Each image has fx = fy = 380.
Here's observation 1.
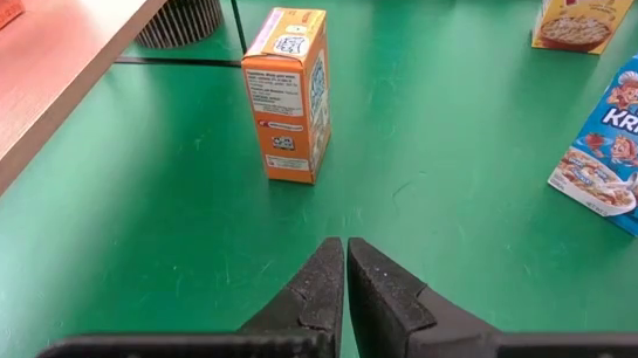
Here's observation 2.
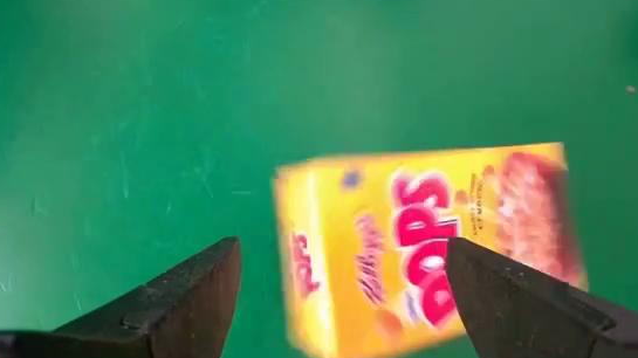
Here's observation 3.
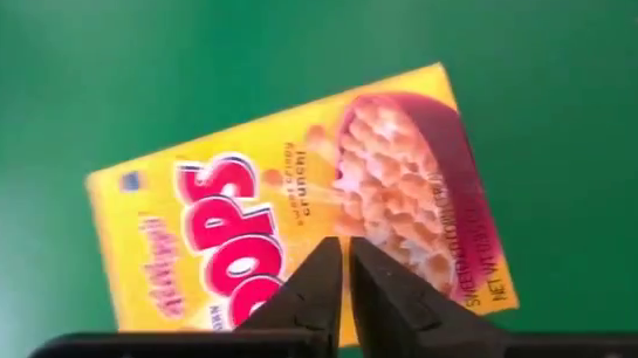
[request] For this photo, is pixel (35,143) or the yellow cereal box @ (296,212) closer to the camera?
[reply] The yellow cereal box @ (296,212).
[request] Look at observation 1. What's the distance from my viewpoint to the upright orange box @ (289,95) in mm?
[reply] ~256 millimeters.
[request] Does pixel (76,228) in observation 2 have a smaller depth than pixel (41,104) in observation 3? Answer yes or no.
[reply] No.
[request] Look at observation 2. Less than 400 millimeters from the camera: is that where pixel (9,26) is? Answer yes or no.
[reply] Yes.
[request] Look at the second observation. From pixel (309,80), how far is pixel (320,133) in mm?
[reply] ~32 millimeters.
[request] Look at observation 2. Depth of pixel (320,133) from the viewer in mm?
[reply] ~219 millimeters.
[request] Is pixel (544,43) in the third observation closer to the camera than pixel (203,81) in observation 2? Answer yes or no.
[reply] Yes.
